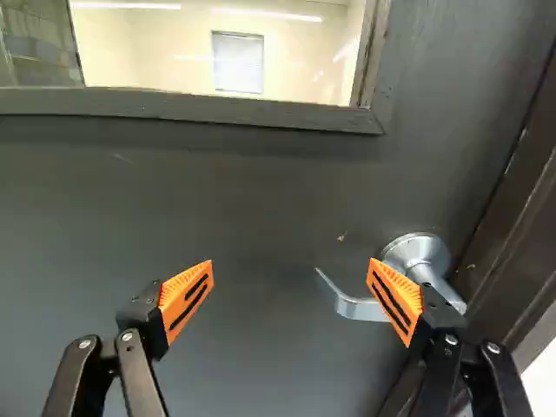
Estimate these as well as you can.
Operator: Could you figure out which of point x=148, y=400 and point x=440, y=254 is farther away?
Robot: point x=440, y=254
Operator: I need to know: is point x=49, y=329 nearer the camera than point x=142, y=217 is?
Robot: no
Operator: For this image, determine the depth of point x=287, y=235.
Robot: 23.3 centimetres
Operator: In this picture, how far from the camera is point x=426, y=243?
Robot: 23.4 centimetres
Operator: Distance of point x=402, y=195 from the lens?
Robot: 21.8 centimetres
